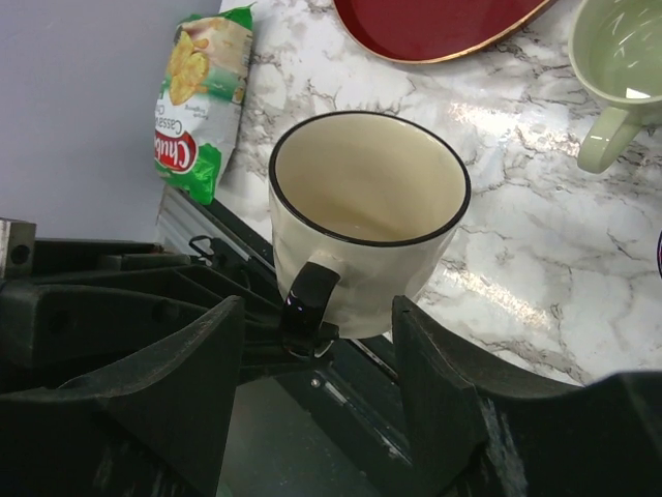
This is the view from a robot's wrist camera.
- Is the green mug located at 614,47 or is the cream mug located at 370,191 the farther one from the camera?
= green mug
- teleop here, will the cream mug located at 370,191 fit between the pads at 180mm open?
= yes
- What is the length of the cream mug located at 370,191 at its widest or tallest, whichever is longer? I need it in mm. Just the number.
= 111
